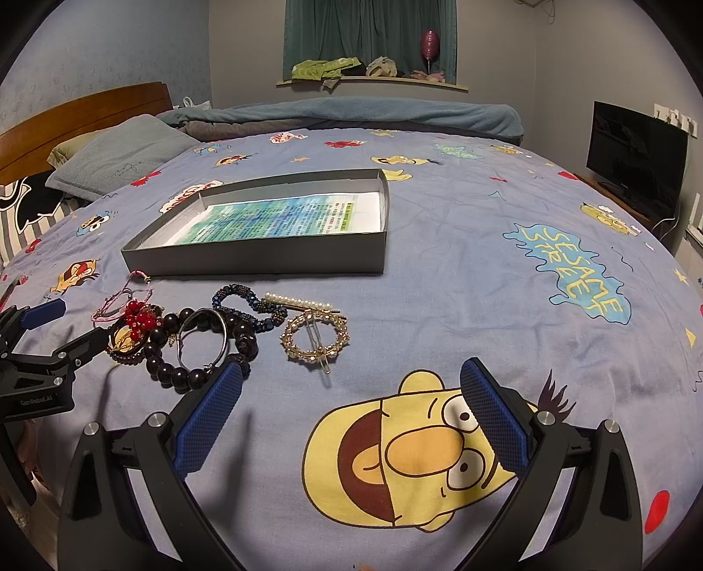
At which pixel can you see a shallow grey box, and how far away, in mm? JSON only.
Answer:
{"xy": [263, 259], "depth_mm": 212}

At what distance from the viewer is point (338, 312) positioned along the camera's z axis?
18.1cm

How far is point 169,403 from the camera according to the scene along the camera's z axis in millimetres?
129

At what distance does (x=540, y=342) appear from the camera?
0.14m

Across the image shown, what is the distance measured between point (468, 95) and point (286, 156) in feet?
6.64

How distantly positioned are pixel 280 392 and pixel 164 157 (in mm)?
1134

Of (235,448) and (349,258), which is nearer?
(235,448)

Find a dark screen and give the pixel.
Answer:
[632,154]

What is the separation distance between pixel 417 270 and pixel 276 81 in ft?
7.96

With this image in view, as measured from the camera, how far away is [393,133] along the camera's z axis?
90.6 cm

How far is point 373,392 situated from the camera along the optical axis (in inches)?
5.28

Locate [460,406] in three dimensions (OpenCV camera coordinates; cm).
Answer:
(5.7, 6.1, 12.1)

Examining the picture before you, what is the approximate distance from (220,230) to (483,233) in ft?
1.01

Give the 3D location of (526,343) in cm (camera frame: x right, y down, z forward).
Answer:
(11.5, 3.6, 14.5)

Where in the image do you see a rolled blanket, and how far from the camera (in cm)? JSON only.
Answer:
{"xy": [342, 114], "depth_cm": 101.2}

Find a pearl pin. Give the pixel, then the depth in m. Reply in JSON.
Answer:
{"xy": [303, 302], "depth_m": 0.188}

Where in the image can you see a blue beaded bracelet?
[250, 305]

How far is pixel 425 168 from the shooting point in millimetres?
488

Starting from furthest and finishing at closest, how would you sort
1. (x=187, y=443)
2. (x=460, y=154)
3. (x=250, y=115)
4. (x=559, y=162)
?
(x=559, y=162)
(x=250, y=115)
(x=460, y=154)
(x=187, y=443)

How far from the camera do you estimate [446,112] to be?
3.072 feet

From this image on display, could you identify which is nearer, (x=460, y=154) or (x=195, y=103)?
(x=460, y=154)

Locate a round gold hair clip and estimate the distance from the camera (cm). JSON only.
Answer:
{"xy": [314, 336], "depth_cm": 16.5}

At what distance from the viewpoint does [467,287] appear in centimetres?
19.7
